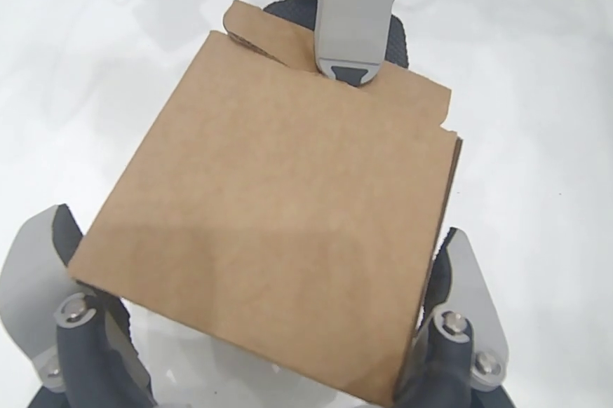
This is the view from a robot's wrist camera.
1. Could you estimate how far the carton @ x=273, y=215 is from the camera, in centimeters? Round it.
9
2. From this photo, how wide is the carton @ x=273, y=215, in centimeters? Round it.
9
